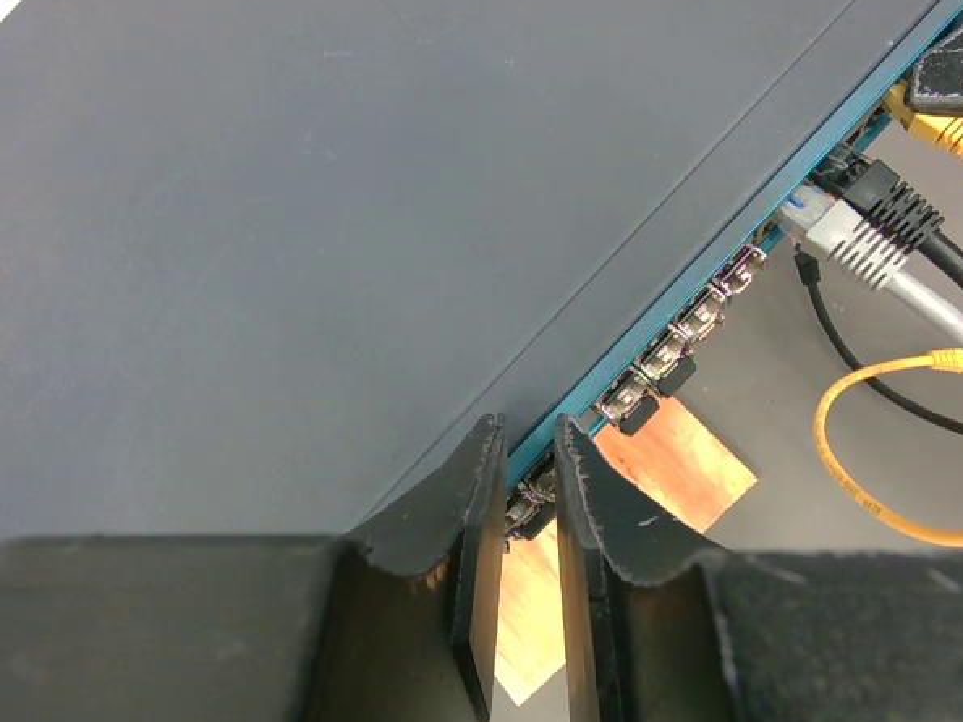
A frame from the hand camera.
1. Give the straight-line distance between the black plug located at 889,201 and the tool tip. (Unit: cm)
10.4 cm.
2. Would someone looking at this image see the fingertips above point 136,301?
No.
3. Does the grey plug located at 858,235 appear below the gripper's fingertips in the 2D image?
No.
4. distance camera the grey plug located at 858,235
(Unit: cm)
15.4 cm.
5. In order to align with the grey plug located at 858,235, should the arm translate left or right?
Right.
